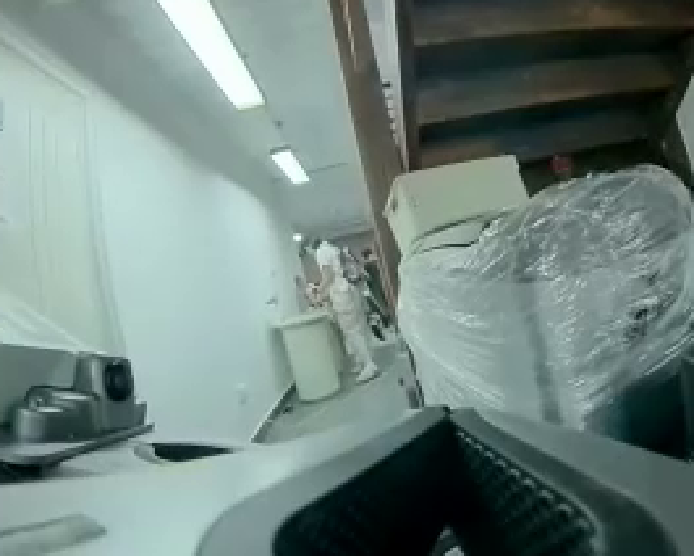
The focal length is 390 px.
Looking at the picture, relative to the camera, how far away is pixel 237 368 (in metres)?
2.853

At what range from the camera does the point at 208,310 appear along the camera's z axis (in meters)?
2.630

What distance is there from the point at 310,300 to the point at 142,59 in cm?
270.8

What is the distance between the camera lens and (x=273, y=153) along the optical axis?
3.432m

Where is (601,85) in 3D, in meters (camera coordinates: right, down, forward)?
(0.874, -0.683, 1.097)

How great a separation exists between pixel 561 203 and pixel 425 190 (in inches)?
16.61

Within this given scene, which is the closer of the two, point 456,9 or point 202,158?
point 456,9

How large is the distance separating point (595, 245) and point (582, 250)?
0.022 m

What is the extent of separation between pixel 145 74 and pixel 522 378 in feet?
8.620

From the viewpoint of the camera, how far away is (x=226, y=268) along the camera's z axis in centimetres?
309.1

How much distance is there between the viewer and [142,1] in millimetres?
1710

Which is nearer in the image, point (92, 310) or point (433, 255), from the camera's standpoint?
point (433, 255)

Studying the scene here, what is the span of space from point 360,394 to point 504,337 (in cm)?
298.0

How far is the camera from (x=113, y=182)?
1.845 meters

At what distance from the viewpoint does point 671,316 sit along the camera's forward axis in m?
0.456

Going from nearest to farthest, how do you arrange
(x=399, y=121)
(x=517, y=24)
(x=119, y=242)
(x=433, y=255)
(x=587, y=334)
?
1. (x=587, y=334)
2. (x=433, y=255)
3. (x=517, y=24)
4. (x=399, y=121)
5. (x=119, y=242)

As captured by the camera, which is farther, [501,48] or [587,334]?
[501,48]

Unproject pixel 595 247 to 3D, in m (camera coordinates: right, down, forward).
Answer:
(0.339, -0.036, 0.471)

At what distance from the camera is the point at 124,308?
5.856ft

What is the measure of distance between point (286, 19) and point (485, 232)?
2.178 m

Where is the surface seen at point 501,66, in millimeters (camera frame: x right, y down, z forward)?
(482, -696, 1112)

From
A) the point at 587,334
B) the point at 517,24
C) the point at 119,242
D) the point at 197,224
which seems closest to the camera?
the point at 587,334

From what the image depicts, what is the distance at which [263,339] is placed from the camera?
3.521 metres
